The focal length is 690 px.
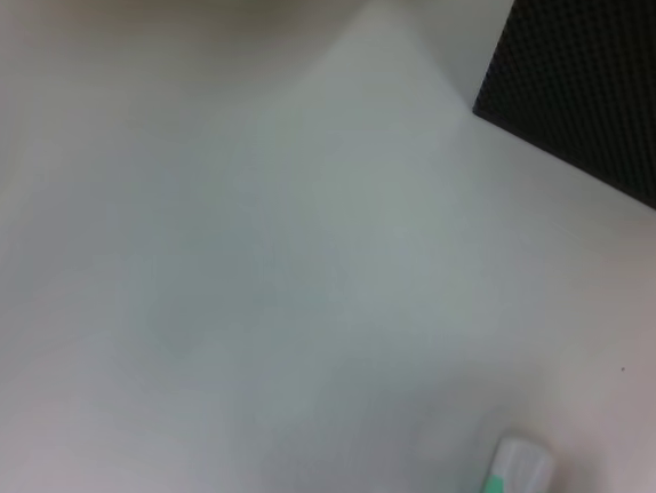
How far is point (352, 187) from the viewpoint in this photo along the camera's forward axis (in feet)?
0.72

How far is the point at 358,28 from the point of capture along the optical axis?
9.08 inches

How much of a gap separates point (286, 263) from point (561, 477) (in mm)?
102

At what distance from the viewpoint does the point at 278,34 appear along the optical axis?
0.23 meters

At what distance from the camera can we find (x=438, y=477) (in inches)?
7.99

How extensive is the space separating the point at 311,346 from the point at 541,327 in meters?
0.07

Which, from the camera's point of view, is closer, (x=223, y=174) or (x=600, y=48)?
(x=600, y=48)

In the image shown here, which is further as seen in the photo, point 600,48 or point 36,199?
point 36,199

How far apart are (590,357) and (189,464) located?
0.12 m

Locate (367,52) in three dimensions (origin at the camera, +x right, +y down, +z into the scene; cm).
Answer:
(1.3, -6.4, 22.9)

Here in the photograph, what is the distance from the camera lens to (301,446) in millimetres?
207

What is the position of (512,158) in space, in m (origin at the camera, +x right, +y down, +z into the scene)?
(0.058, -0.028, 0.219)

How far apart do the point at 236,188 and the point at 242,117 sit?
2.4 centimetres

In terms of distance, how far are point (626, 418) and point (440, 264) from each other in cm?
6.9

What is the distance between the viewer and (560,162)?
8.54 inches

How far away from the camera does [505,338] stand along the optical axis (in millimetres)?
209

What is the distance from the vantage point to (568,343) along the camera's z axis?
208mm

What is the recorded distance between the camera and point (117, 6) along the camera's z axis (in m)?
0.24

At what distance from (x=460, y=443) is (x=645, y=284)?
0.241 feet

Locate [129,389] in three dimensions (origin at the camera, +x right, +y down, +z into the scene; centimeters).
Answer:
(-6.1, 4.4, 21.4)
